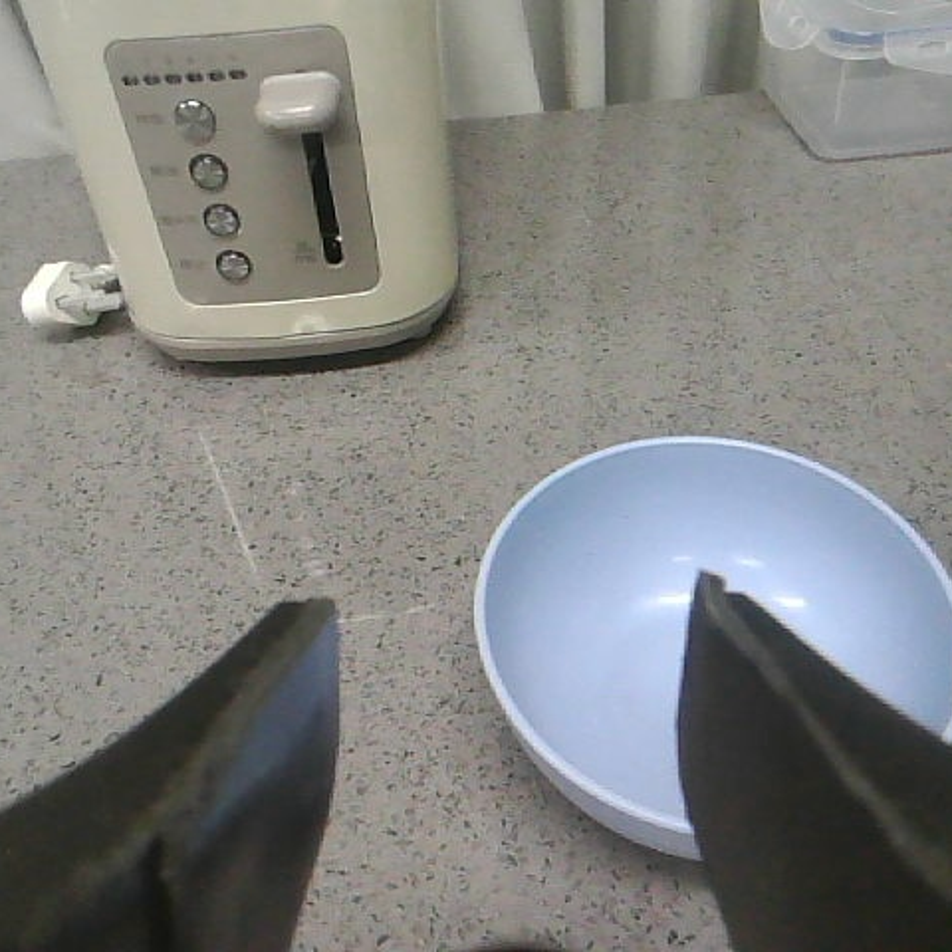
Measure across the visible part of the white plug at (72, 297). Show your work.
Physical size ~ 3.0 cm
Endpoints: (72, 262), (72, 326)
Size in the image = 326 - 262 = 64 px
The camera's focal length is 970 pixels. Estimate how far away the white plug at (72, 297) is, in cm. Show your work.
Distance = focal length * physical size / size in the image = 970 * 3.0 / 64 = 45.5 cm
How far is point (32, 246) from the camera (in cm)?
53.7
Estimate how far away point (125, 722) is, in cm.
31.5
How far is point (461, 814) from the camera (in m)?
0.288
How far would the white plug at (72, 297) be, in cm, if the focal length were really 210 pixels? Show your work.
Distance = focal length * physical size / size in the image = 210 * 3.0 / 64 = 9.8 cm
